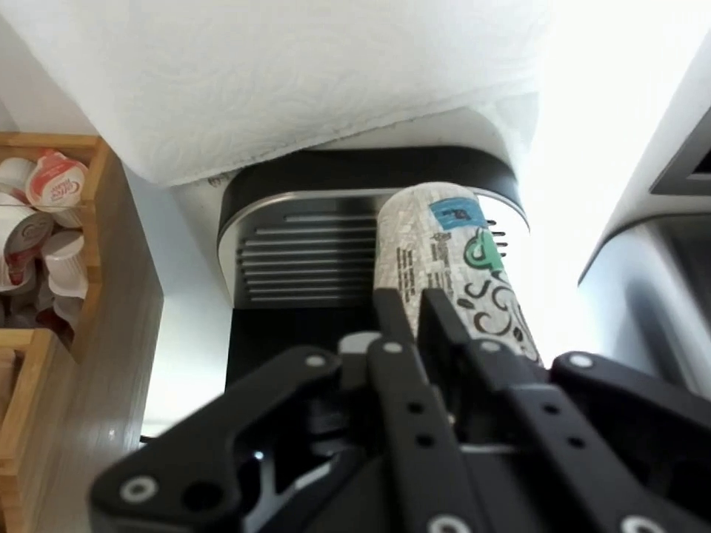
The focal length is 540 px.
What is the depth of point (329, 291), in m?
0.38
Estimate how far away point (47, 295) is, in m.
0.37
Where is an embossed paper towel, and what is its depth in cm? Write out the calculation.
Location: (216, 84)
Endpoints: (67, 92), (527, 92)
Apparent size = 527 - 67 = 460 px
Actual size ≈ 24.4 cm
Depth = focal length × actual size / apparent size = 540 × 24.4 / 460 = 28.6 cm
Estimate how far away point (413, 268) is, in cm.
26.0
